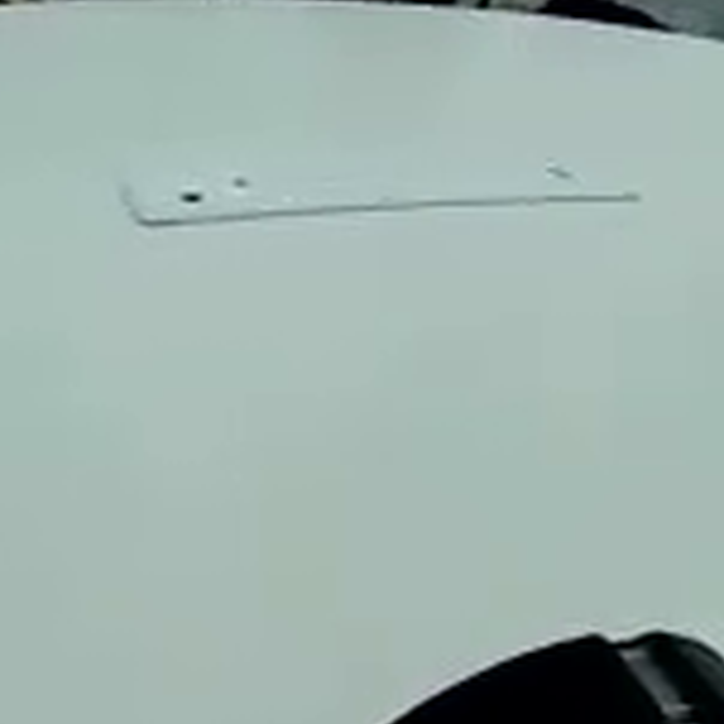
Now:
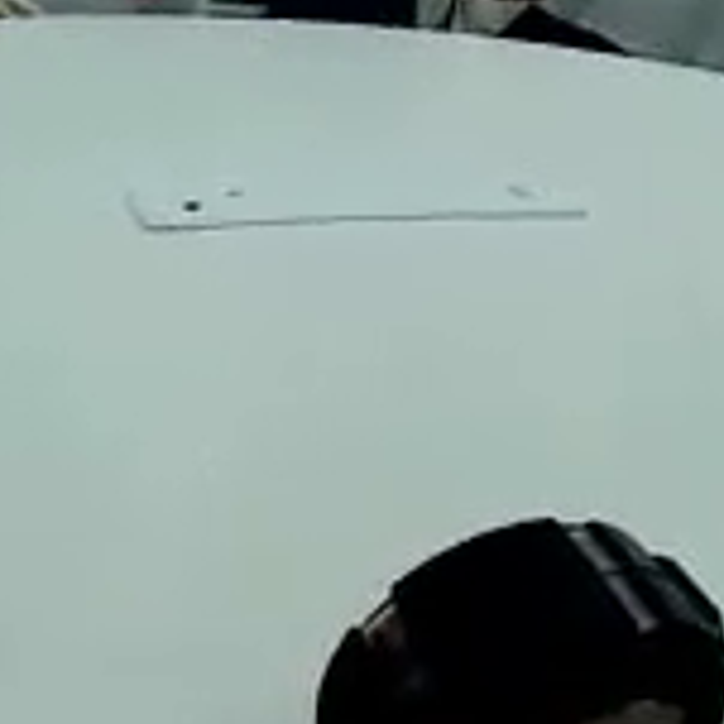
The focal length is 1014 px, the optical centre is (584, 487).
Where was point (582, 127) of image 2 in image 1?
[623, 105]
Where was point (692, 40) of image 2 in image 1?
out of view
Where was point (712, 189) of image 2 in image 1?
out of view
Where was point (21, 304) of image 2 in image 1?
out of view
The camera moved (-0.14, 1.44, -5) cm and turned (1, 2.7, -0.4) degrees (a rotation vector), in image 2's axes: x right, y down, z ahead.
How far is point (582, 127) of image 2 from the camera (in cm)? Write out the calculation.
Same point in image 1: (623, 105)
Lens distortion: too large to triangulate
Estimated depth ≈ 89.0 cm
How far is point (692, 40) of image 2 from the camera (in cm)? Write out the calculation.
Same point in image 1: out of view, so can't triangulate
Estimated depth ≈ 181.2 cm
